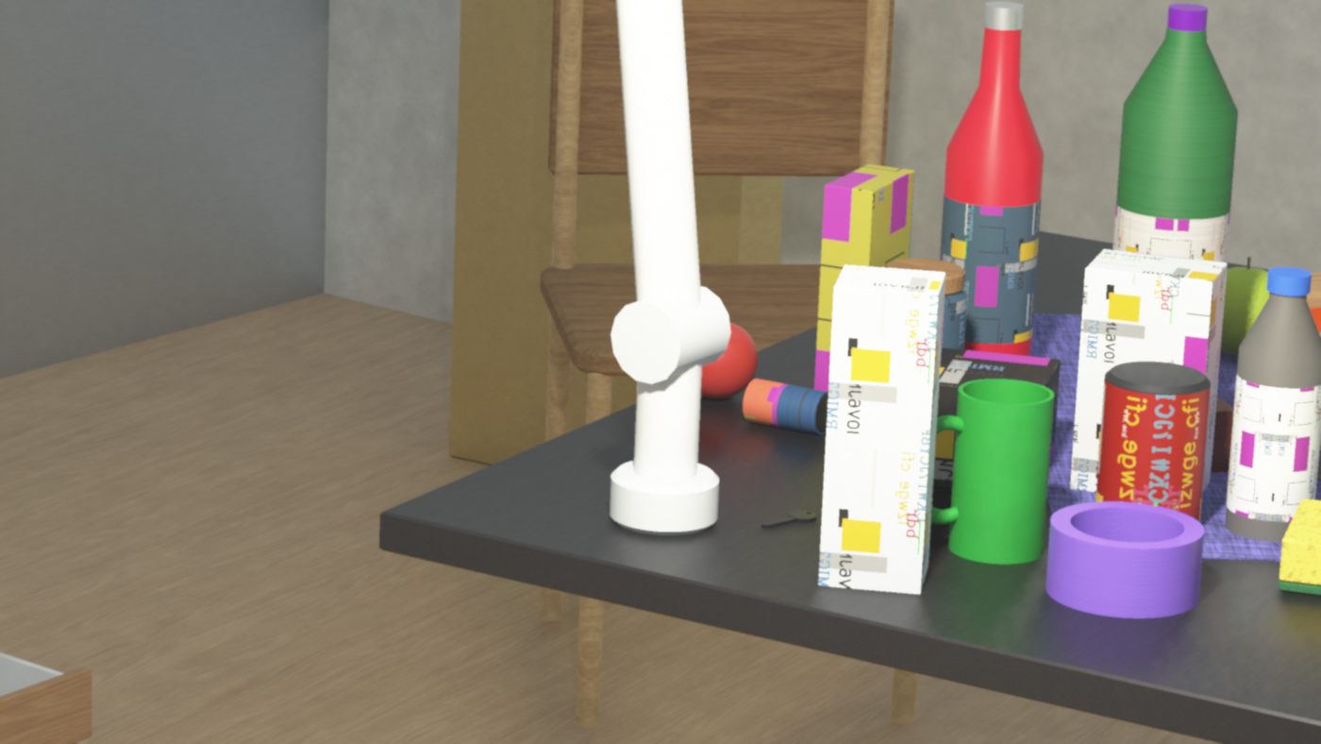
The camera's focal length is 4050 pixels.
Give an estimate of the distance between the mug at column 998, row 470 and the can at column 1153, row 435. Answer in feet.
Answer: 0.4
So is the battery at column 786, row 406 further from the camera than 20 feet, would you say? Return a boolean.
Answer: False
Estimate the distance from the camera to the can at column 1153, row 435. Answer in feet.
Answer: 9.2
